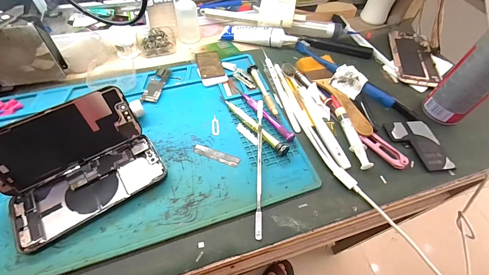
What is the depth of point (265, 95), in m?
0.347
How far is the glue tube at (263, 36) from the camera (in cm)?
43.2
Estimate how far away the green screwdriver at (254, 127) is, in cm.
32.3
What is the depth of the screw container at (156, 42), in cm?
42.2
